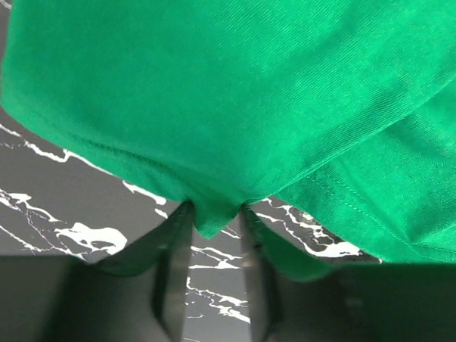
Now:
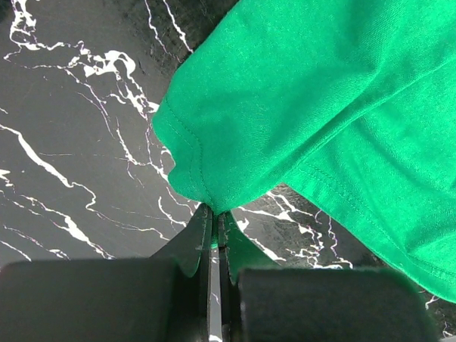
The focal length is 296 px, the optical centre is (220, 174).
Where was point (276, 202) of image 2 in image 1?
[207, 255]
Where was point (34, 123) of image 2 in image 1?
out of view
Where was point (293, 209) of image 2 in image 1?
[231, 257]
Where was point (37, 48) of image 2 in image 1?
out of view
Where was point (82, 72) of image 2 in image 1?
out of view
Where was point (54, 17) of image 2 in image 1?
out of view
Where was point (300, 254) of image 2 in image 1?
hidden
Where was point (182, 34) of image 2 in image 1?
out of view
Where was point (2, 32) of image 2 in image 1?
out of view
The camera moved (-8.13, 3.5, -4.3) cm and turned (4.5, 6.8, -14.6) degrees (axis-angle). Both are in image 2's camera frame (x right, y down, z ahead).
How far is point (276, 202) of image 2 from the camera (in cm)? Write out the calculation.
Same point in image 1: (207, 255)
Lens distortion: small
Corrected for the turn = (207, 255) rotated by (-4.5, -6.8, 14.6) degrees = (147, 271)
Shift in x = 147 - 276 = -129 px
Pixels from centre = 147 - 220 = -73 px
Depth = (focal length × move right - pixels from centre × move ahead) / shift = (296 × (-8.13) - (-73) × (-4.3)) / (-129) = (-2406.48 - 313.9) / (-129) = -2720.38 / (-129) = 21.1 cm
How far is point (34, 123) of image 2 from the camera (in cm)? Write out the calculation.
Same point in image 1: out of view, so can't triangulate
Estimated depth ≈ 19.2 cm
